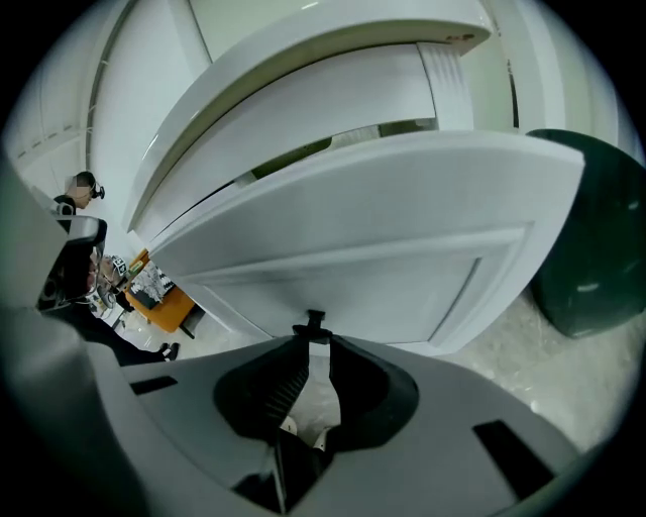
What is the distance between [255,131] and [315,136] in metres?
0.079

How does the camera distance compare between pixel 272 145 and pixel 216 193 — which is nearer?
pixel 272 145

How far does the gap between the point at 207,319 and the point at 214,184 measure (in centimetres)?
112.5

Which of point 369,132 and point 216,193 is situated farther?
point 216,193

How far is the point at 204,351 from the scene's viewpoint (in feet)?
2.362

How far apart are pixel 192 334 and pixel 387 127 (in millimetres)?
1422

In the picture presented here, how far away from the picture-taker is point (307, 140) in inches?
6.05

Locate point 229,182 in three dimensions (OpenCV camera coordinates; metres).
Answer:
(-0.148, -0.126, 0.209)

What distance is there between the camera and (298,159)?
0.634 ft

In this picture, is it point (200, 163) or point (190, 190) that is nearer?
point (200, 163)

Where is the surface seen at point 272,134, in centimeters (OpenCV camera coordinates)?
(-6.2, -15.6, 15.3)

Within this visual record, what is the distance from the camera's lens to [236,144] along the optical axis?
16.5cm

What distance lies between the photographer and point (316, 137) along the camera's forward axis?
15.0 cm

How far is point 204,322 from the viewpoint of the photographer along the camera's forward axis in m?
0.916

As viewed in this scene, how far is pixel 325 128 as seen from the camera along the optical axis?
0.141m

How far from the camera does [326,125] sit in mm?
139

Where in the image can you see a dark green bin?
(595, 252)

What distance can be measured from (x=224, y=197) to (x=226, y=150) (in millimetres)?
82
